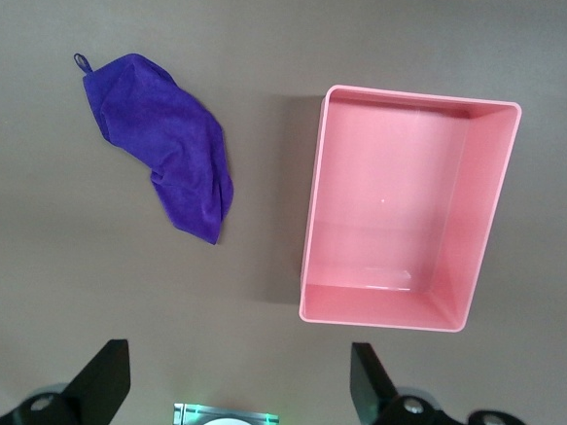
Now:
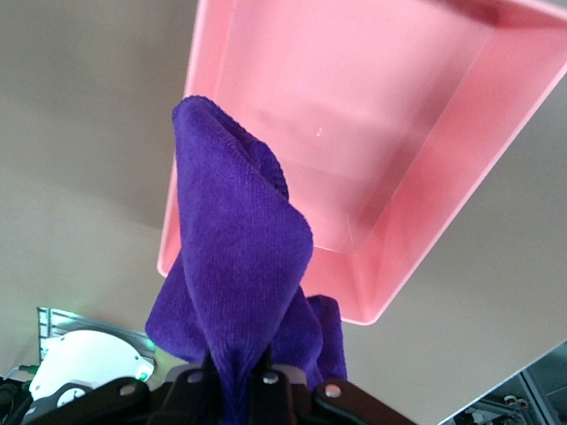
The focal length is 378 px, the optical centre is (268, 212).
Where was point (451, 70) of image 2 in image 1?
[452, 149]
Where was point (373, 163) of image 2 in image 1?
[422, 217]
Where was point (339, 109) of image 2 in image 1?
[391, 186]
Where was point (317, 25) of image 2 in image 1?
[368, 141]
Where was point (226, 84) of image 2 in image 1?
[318, 186]
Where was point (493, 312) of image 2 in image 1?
[553, 322]
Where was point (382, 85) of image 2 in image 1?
[414, 166]
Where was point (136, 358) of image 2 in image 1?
out of view
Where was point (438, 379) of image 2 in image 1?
[537, 410]
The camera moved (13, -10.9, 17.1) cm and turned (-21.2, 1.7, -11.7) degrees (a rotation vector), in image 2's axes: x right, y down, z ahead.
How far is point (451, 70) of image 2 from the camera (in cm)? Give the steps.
In image 1: (452, 149)
Lens distortion: small
Without the rotation = (452, 149) rotated by (21.2, -1.7, 11.7) degrees = (485, 36)
Parallax in x = 485 - 451 = 34 px
Pixels from centre = 485 - 268 = 217 px
Depth = (focal length * move right - pixels from centre * move ahead) / parallax = (378 * 13 - 217 * 17.1) / 34 = (4914 - 3710.7) / 34 = 1203.3 / 34 = 35.4 cm
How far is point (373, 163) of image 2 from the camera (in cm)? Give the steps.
In image 1: (422, 217)
Lens distortion: small
Without the rotation = (422, 217) rotated by (21.2, -1.7, 11.7) degrees = (427, 106)
Parallax in y = 106 - 163 = -57 px
Pixels from centre = 106 - 212 = -106 px
Depth = (focal length * move down - pixels from centre * move ahead) / parallax = (378 * (-10.9) - (-106) * 17.1) / (-57) = (-4120.2 - (-1812.6)) / (-57) = -2307.6 / (-57) = 40.5 cm
